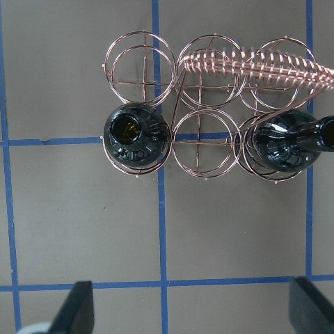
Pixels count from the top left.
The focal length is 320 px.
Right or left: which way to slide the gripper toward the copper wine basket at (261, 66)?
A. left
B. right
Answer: B.
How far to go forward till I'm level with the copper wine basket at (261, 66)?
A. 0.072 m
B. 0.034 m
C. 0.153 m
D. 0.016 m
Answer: B.
